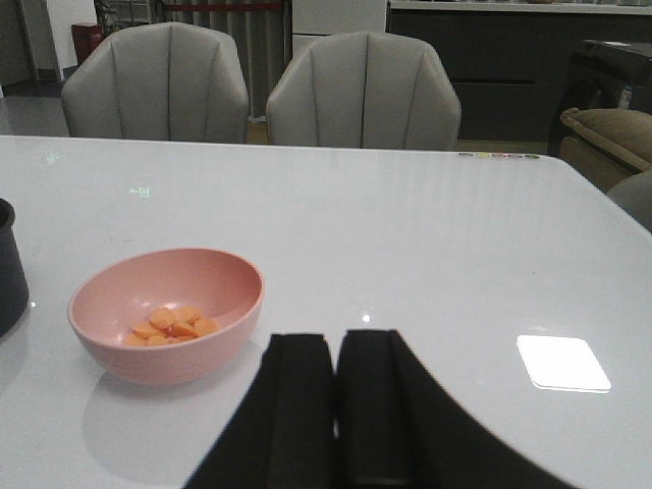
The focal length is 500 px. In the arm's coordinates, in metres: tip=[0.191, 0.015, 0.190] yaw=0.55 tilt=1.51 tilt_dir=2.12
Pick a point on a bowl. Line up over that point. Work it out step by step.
Bowl: at (216, 280)
Going straight down, the gripper lands at: (335, 370)
Error right in the picture ≈ -0.098 m
Error up in the picture ≈ 0.275 m
Picture right, in the arm's axes = (cos(yaw), sin(yaw)) = (cos(0.55), sin(0.55)) = (0.853, 0.523)
Picture up, in the arm's axes = (-sin(yaw), cos(yaw)) = (-0.523, 0.853)
Move = error right × picture right + error up × picture up = -0.098 × (0.853, 0.523) + 0.275 × (-0.523, 0.853) = (-0.227, 0.183) m
Target = tip + move = (0.191, 0.015) + (-0.227, 0.183) = (-0.036, 0.198) m
Distance to move = √((-0.227)² + 0.183²) = 0.292 m
Lined up before moving (within 0.02 m)? 0.292 ≥ 0.02, so no
